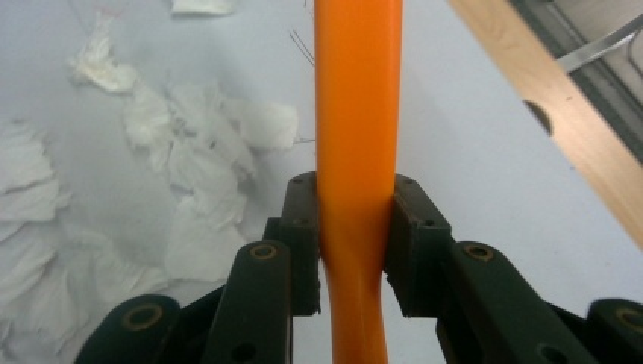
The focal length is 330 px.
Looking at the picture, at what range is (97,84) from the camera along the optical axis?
222mm

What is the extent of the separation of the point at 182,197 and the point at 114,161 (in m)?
0.05

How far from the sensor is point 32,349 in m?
0.18

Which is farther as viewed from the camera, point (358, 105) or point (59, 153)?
point (59, 153)

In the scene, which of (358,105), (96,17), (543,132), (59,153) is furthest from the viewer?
(543,132)

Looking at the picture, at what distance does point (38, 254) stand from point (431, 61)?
1.031 ft

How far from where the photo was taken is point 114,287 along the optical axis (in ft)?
0.63

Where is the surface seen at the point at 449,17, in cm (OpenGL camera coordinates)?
(12.2, 15.6, -31.1)

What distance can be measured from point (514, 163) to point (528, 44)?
16.3 cm

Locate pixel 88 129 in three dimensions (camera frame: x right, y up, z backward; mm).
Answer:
(-153, 34, -216)

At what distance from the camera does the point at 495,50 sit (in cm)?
34.0

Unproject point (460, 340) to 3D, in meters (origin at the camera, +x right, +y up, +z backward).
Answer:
(0.029, -0.033, -0.067)

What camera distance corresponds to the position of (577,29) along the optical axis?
51.64 inches

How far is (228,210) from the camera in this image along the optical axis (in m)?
0.22

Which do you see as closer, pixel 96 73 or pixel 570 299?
pixel 96 73

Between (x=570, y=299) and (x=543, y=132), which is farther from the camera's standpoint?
(x=543, y=132)

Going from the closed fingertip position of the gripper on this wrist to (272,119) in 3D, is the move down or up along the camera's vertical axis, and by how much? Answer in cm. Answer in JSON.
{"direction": "up", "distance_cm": 5.3}

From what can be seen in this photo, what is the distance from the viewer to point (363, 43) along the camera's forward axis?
7.8 cm

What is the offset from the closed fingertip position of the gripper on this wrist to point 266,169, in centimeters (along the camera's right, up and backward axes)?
(-4.7, 1.5, -11.9)

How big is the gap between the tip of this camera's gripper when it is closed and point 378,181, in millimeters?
27

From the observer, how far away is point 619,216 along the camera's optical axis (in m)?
0.31

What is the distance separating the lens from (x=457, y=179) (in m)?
0.26

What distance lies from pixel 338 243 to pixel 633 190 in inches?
15.07

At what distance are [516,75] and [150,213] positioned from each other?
14.09 inches

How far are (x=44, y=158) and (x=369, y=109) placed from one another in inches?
8.65

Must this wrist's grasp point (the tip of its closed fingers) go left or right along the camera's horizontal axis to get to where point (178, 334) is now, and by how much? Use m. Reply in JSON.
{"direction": "left", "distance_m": 0.034}

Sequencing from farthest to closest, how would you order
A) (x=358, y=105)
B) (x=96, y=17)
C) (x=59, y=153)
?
1. (x=96, y=17)
2. (x=59, y=153)
3. (x=358, y=105)
